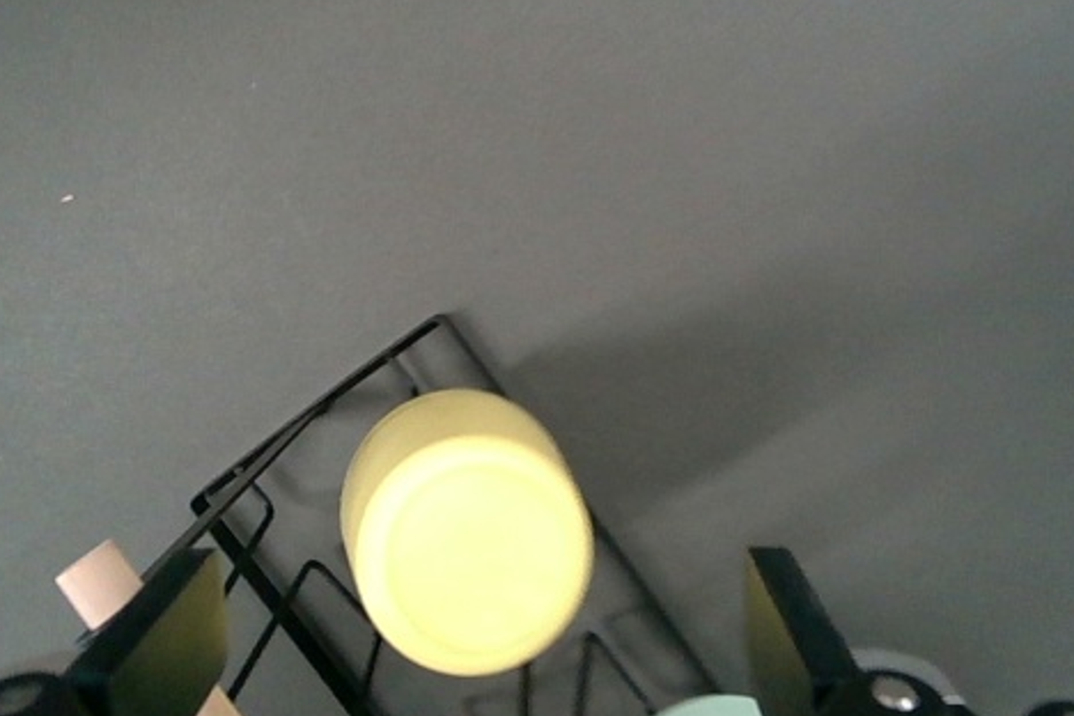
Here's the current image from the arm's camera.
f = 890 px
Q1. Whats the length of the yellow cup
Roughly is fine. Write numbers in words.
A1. Eight centimetres.

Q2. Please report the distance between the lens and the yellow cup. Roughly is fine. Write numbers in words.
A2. Twenty-one centimetres.

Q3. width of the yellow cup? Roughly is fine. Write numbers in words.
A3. Six centimetres.

